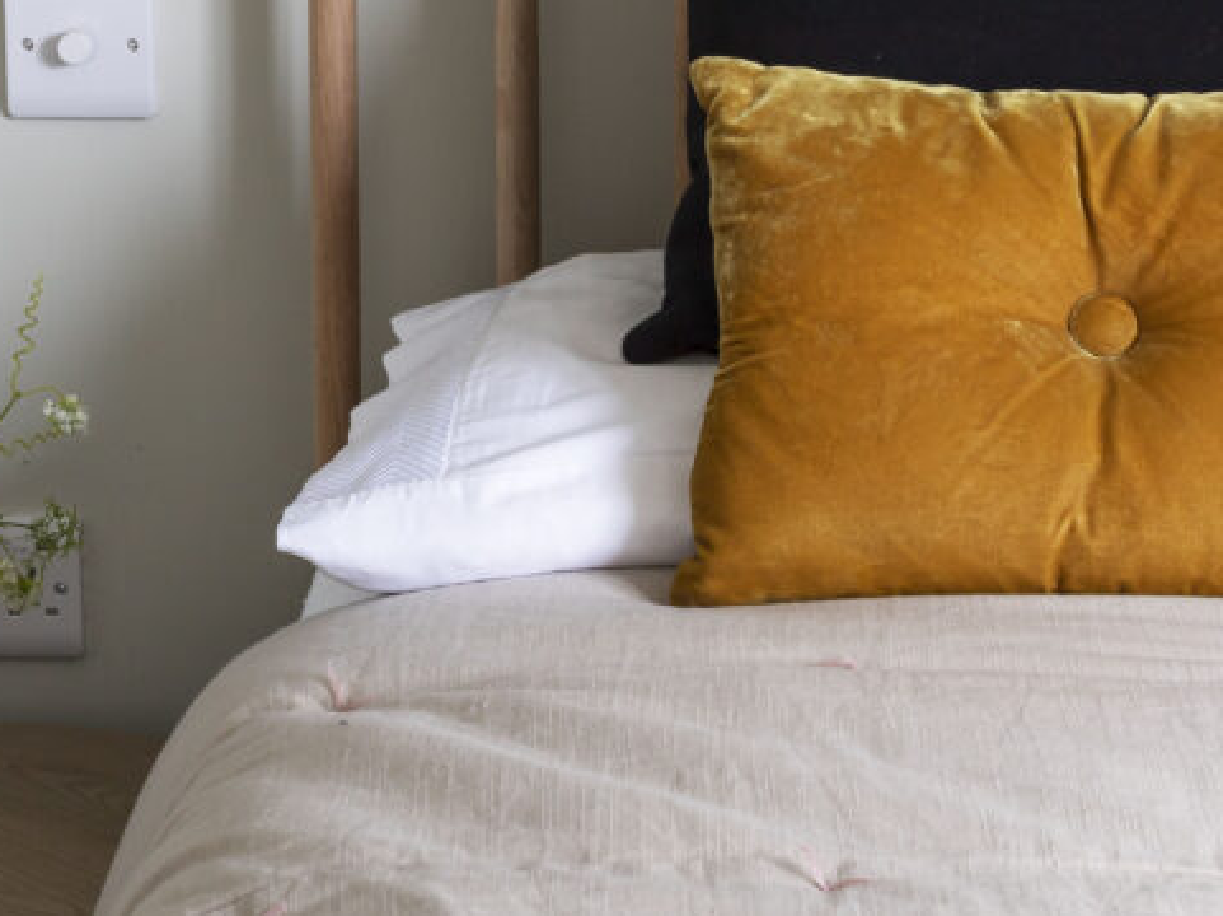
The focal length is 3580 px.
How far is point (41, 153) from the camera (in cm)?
218.6
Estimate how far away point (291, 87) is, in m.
2.181
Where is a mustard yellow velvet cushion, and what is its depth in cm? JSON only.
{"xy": [1089, 344], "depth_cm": 176.4}
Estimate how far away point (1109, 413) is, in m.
1.748
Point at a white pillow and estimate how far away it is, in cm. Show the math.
Location: (514, 438)
Opposite edges: (293, 550), (708, 362)
Apparent span = sqrt((708 - 293)^2 + (550 - 362)^2) = 456 px
Real span: about 23.5 cm
Distance from the camera = focal length * real span / apparent span = 3580 * 23.5 / 456 = 184.5 cm
